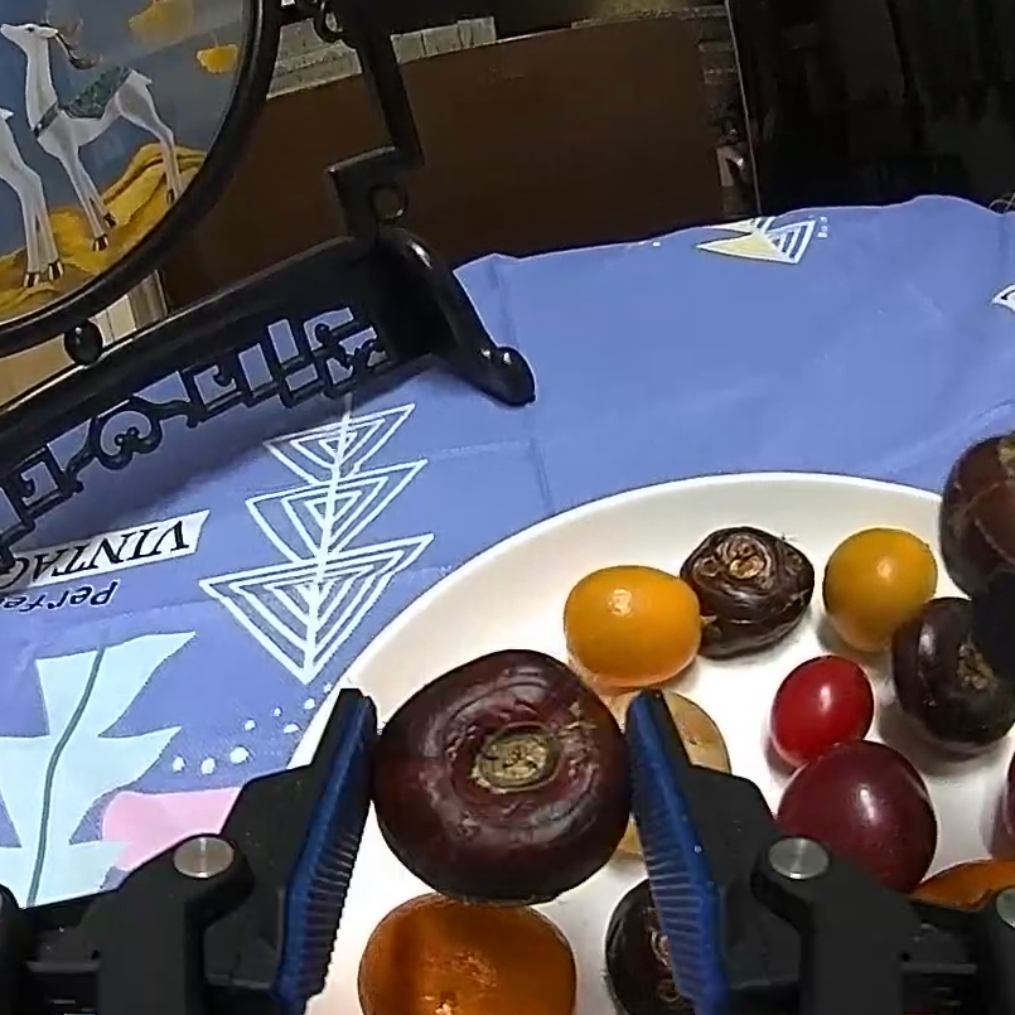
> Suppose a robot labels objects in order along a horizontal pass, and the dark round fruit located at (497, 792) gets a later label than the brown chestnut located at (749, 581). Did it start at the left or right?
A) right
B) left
A
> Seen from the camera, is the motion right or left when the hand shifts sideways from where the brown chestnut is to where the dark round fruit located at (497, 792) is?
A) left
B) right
A
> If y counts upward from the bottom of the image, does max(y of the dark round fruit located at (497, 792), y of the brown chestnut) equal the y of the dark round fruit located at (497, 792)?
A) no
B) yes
A
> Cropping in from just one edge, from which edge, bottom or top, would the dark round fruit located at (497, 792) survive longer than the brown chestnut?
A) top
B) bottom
A
